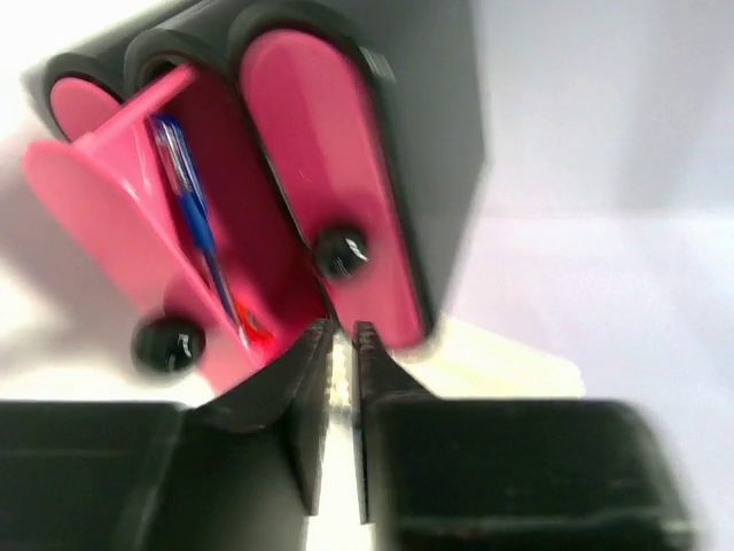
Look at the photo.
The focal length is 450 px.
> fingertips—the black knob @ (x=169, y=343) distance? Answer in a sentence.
From the end effector fingertips to the black knob @ (x=169, y=343) it is 0.082 meters.
